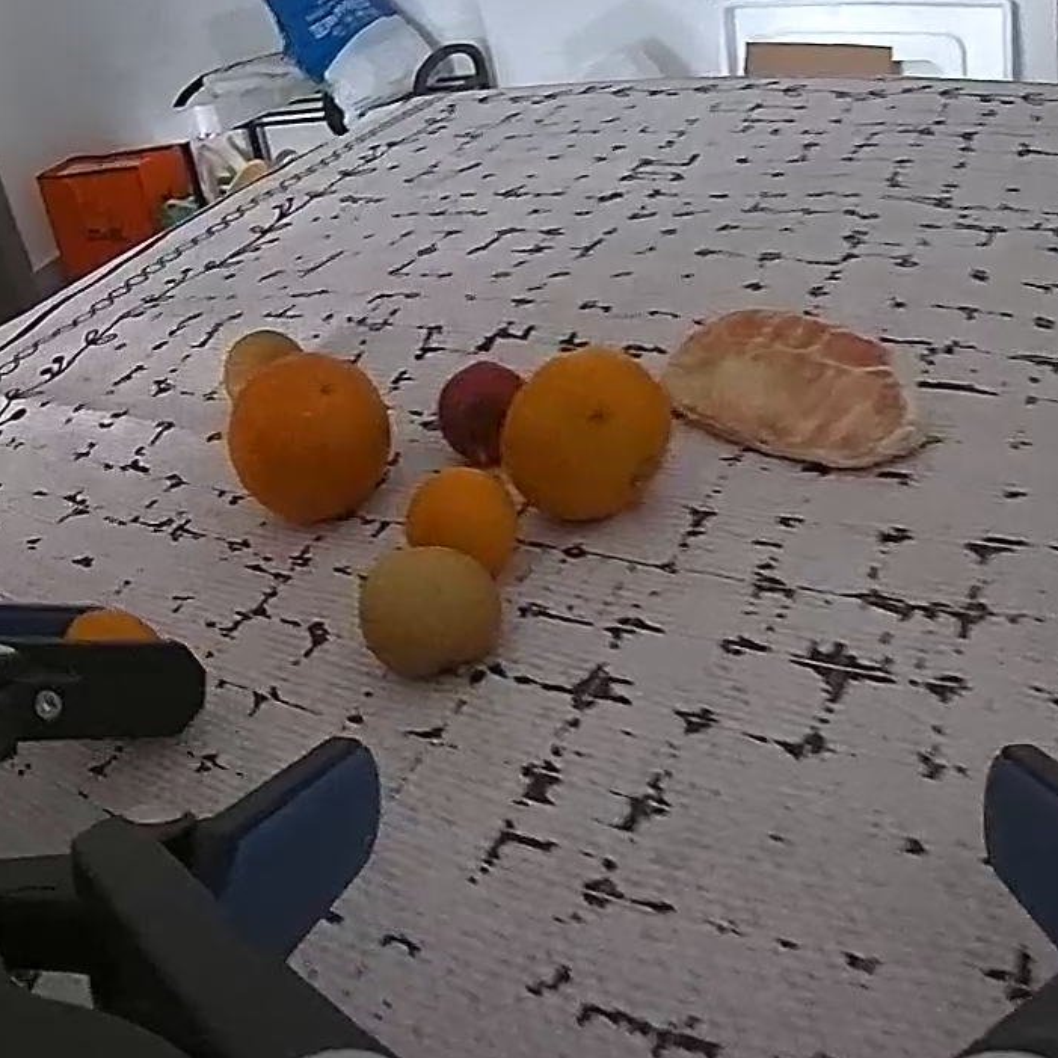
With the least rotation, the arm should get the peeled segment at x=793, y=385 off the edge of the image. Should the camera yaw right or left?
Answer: left
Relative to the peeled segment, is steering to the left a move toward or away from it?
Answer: away from
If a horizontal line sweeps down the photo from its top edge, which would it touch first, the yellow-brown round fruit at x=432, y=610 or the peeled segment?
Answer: the peeled segment
